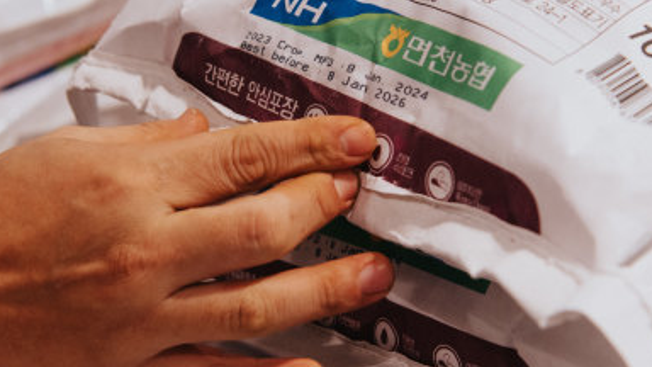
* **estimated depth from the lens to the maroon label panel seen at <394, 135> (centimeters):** 53.2
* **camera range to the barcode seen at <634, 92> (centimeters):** 50.3
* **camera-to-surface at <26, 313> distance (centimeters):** 54.4
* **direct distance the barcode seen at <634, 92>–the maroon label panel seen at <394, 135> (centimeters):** 8.7
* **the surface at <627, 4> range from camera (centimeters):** 52.3
